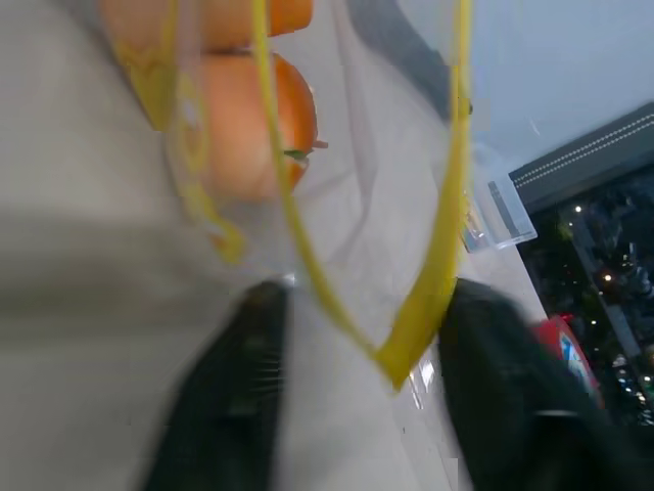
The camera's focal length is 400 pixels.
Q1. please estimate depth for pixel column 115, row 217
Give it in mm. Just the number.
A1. 115

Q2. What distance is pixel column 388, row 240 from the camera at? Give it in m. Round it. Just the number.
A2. 0.24

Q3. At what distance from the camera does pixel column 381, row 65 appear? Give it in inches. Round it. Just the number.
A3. 16

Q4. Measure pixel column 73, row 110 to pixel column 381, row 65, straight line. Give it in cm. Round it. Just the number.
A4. 34

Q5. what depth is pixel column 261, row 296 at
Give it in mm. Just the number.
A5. 85

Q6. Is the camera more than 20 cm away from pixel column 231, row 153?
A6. No.

